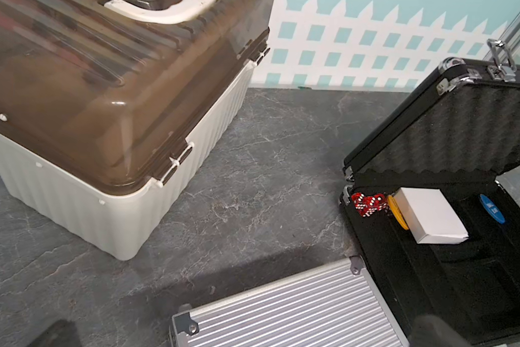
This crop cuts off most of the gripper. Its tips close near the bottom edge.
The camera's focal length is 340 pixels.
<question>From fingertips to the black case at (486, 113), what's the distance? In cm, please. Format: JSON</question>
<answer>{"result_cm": 40.1}</answer>
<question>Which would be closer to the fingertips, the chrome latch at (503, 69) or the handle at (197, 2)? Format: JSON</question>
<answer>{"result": "handle"}</answer>
